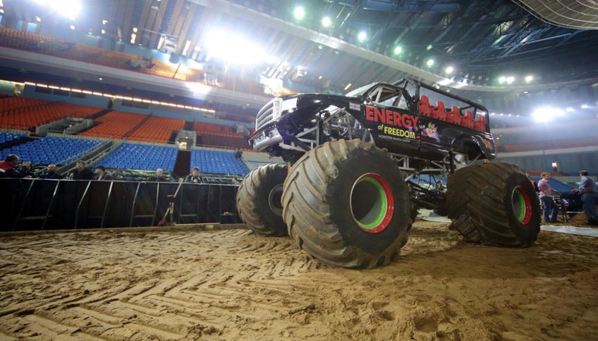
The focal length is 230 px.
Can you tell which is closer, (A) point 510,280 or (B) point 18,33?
(A) point 510,280

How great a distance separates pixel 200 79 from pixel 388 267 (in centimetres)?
2648

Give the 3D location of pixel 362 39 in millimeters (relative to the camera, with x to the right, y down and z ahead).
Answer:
(5757, -11829, 20750)

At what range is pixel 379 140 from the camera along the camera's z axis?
3.31 meters

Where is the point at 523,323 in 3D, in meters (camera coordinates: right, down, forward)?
(1.30, 0.89, 1.34)

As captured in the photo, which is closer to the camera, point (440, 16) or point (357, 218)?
point (357, 218)

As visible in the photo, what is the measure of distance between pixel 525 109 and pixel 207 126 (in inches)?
1589

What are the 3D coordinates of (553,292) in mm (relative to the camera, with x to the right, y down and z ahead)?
(1985, 955, 1795)

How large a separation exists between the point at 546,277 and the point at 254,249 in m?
3.19

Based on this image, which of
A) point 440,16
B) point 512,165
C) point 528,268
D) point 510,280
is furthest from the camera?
point 440,16

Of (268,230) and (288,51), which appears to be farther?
(288,51)

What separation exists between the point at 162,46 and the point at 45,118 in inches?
478

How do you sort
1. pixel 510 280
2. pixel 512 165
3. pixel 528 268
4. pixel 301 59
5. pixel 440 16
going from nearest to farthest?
pixel 510 280 < pixel 528 268 < pixel 512 165 < pixel 440 16 < pixel 301 59

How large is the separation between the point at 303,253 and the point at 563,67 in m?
40.4

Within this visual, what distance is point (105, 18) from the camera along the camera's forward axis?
813 inches

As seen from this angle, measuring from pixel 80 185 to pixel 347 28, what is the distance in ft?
71.9

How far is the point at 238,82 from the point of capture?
26078mm

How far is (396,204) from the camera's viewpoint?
2611 mm

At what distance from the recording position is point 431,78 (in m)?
24.1

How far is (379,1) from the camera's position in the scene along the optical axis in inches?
692

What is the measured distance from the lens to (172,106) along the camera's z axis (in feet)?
89.8

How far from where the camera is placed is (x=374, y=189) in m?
2.73

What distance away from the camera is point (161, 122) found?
78.7 feet
